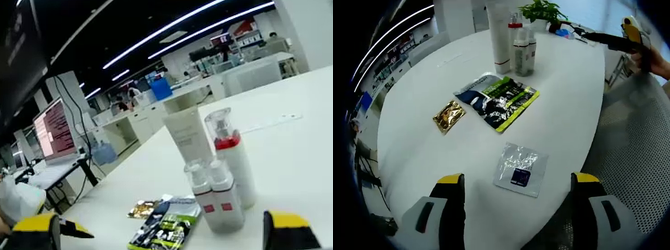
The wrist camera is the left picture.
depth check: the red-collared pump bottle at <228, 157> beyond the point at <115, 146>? no
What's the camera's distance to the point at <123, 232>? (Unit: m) approx. 0.347 meters
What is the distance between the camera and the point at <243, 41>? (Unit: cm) approx. 484.4 centimeters
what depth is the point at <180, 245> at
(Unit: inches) approx. 10.1 inches
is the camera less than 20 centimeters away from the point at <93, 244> no
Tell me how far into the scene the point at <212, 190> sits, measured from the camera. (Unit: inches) approx. 9.4 inches
